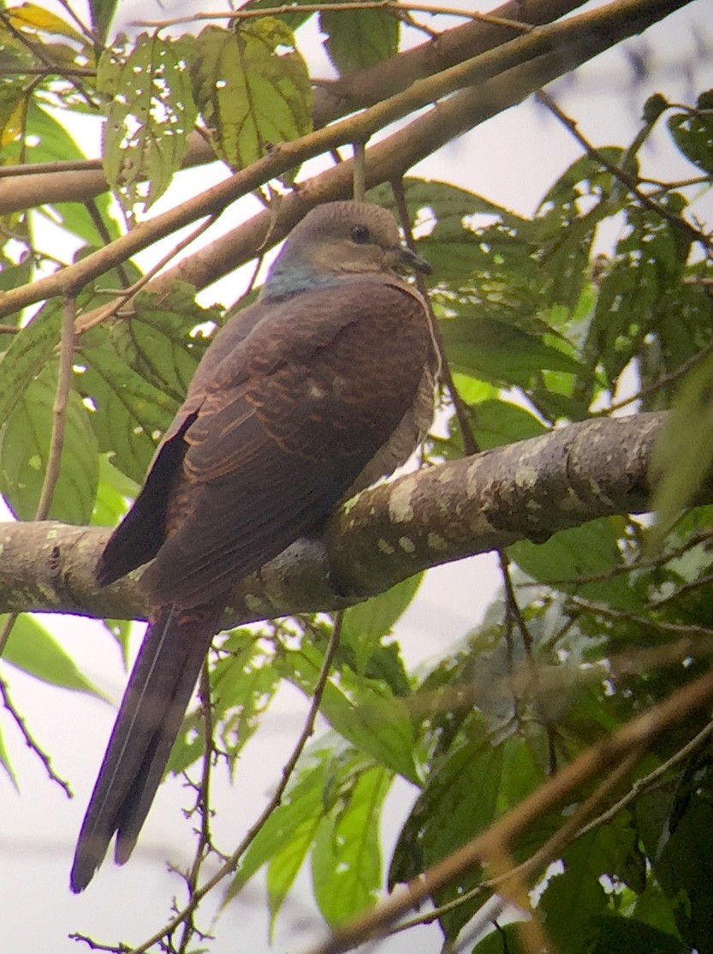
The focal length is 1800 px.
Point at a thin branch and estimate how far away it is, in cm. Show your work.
Position in the image: (59, 409)
Edges: (46, 518), (73, 299)
Span in pixels = sqrt((73 - 46)^2 + (518 - 299)^2) = 221 px
True span ≈ 9.5 cm
Depth = focal length * true span / span in pixels = 1800 * 9.5 / 221 = 77.4 cm
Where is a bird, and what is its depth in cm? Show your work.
Position in the image: (260, 474)
Edges: (69, 884), (389, 216)
Span in pixels = sqrt((389 - 69)^2 + (884 - 216)^2) = 741 px
True span ≈ 33.8 cm
Depth = focal length * true span / span in pixels = 1800 * 33.8 / 741 = 82.1 cm
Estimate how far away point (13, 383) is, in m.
0.817
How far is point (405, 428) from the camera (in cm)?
88.2
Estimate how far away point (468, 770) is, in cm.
78.0
